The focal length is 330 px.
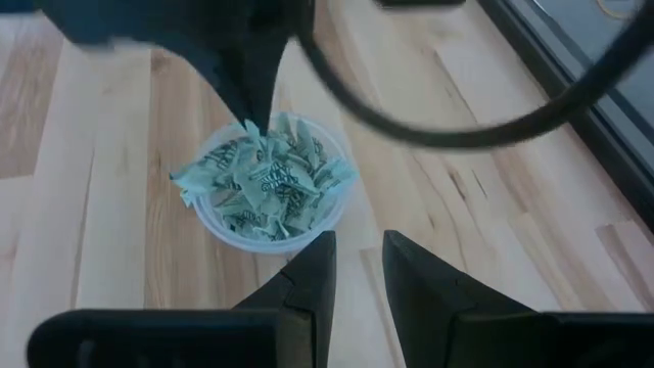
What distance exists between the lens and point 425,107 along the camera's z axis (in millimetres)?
330

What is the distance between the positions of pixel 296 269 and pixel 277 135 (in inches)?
6.87

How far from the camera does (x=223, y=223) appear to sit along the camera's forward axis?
20.9 centimetres

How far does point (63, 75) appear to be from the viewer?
321mm

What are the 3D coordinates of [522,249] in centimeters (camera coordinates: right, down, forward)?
(15.4, 5.1, 26.2)

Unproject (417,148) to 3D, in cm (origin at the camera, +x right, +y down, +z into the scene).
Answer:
(8.2, -3.4, 30.4)

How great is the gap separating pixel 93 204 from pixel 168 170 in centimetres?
6.0

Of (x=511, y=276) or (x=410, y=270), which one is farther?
(x=511, y=276)

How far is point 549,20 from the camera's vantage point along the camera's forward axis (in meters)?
0.399

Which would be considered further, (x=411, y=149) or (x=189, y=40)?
(x=411, y=149)

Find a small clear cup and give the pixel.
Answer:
(268,230)

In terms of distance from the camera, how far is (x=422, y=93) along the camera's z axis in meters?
0.340

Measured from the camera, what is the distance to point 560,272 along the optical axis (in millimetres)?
254

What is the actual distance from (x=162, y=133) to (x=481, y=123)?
0.300 meters

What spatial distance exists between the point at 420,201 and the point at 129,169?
0.245m

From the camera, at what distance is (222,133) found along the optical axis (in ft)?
0.764

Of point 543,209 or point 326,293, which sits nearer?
point 326,293

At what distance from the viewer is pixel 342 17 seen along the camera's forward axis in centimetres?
39.3
